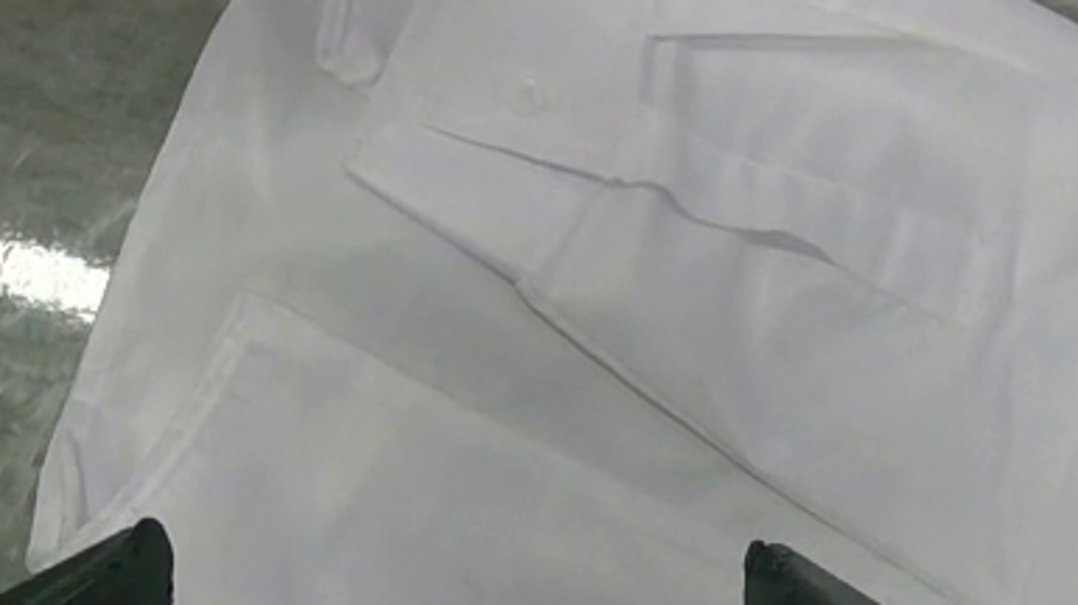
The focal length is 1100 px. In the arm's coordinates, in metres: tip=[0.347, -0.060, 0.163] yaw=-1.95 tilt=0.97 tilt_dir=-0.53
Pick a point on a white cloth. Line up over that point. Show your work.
White cloth: pixel (1034, 323)
Where the gripper would land: (368, 537)
Offset right in the picture ~ 0.199 m
Offset up in the picture ~ 0.064 m
Picture right, in the arm's axes = (cos(yaw), sin(yaw)) = (cos(-1.95), sin(-1.95)) = (-0.370, -0.929)
Picture up, in the arm's axes = (-sin(yaw), cos(yaw)) = (0.929, -0.370)
Move = offset right * picture right + offset up * picture up = 0.199 * (-0.370, -0.929) + 0.064 * (0.929, -0.370) = (-0.014, -0.209) m
Goal = tip + move = (0.347, -0.060) + (-0.014, -0.209) = (0.333, -0.269) m
Length of the move = sqrt((-0.014)**2 + (-0.209)**2) = 0.209 m
Lined up already (within 0.02 m)? 0.209 >= 0.02, so no
